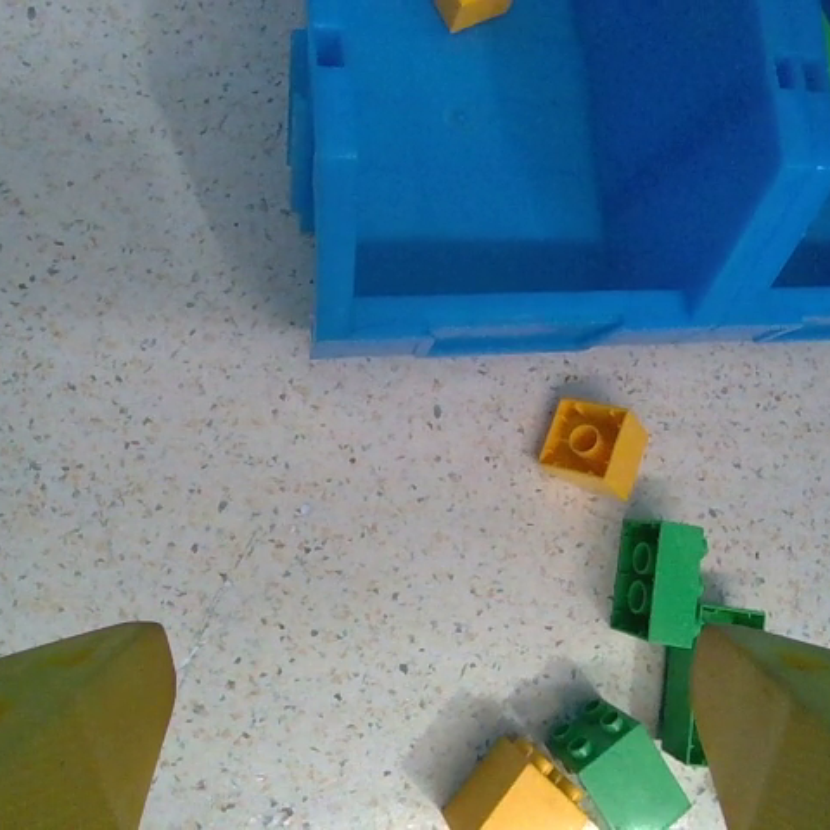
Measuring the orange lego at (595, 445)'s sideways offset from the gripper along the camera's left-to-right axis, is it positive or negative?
positive
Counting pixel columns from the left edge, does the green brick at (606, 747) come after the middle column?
yes
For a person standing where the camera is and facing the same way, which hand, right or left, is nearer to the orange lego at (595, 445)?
right
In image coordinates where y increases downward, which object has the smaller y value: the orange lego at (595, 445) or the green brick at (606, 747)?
the orange lego
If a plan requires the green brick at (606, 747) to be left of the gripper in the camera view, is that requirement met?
no
